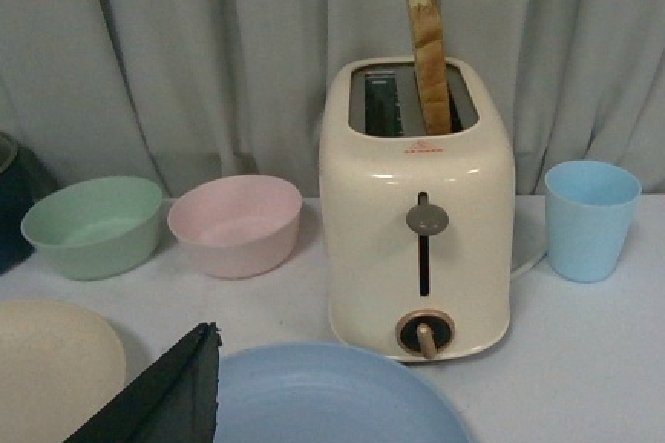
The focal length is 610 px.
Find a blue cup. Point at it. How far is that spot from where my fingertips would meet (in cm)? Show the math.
Where the fingertips would meet: at (442, 326), depth ≈ 10.0 cm
Blue cup: at (599, 229), depth ≈ 47.4 cm
Forward = object depth − fingertip depth = 47.4 − 10.0 = 37.4 cm
Right of the fingertips ≈ 15.2 cm
Down from the fingertips ≈ 0.8 cm
Straight-line distance = √(forward² + right² + down²) = √(37.4² + 15.2² + 0.8²) = 40.4 cm
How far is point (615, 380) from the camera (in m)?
0.421
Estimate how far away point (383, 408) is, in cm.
39.7
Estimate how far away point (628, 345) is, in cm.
44.9
